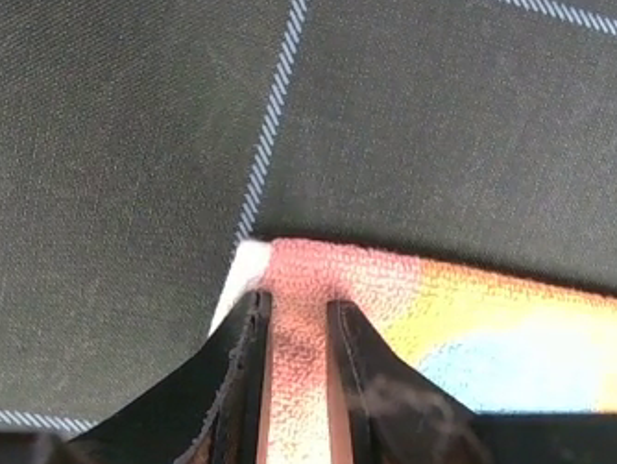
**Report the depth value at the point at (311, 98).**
~0.143 metres

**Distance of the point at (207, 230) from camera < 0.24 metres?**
yes

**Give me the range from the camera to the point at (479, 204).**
~0.155 metres

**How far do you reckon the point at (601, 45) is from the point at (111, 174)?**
~0.103 metres

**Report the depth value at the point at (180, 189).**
~0.144 metres

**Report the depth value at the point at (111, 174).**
~0.142 metres

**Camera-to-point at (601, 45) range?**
~0.149 metres

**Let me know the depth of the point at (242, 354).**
~0.111 metres

